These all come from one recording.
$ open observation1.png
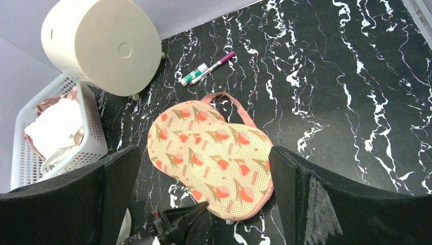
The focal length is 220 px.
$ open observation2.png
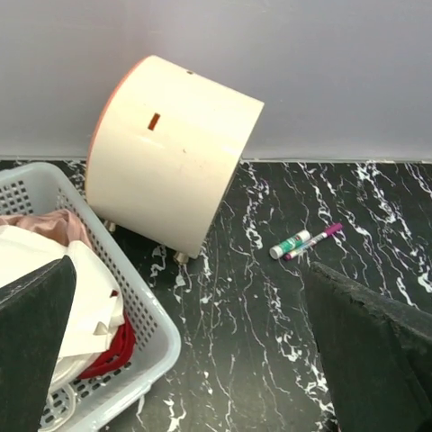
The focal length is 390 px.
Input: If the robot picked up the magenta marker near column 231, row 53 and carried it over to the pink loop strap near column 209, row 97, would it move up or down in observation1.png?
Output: down
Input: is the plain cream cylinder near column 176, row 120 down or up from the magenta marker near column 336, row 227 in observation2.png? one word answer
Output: up
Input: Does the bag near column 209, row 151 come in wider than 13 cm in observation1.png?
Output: yes
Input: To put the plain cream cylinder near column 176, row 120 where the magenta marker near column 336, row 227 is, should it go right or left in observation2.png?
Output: right
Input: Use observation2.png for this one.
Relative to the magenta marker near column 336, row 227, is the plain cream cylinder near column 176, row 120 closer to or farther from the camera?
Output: closer
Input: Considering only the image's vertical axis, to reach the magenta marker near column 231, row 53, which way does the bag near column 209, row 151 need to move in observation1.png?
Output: up
